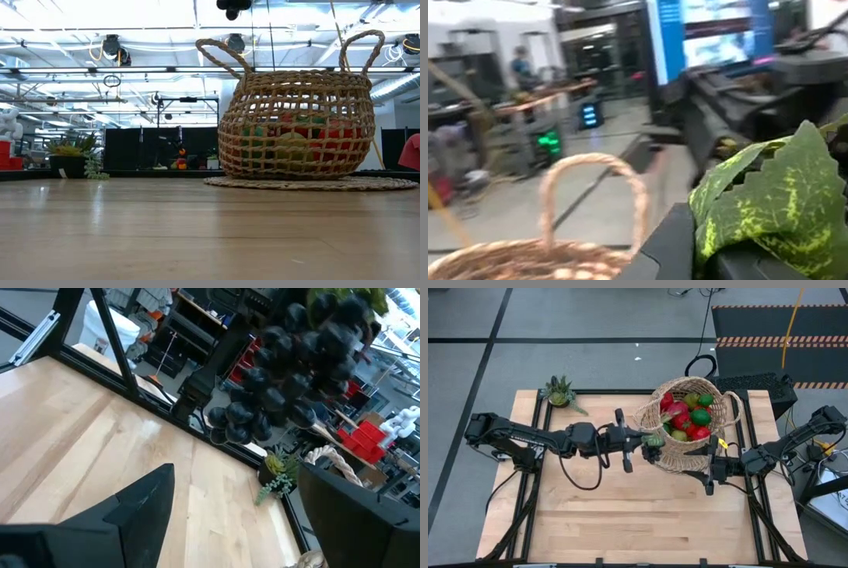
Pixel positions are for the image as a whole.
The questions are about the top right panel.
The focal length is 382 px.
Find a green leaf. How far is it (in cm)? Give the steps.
Pixel: (779, 203)
Edges: (693, 215), (846, 200)
Apparent size = √((846 - 693)² + (215 - 200)²) = 154 px
True size ≈ 3.6 cm
Depth = focal length · true size / apparent size = 382 · 3.6 / 154 = 8.9 cm
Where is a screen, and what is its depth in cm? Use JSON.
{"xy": [709, 15], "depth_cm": 132.7}
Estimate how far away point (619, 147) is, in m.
4.720
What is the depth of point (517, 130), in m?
4.532
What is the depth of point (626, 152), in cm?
455.5
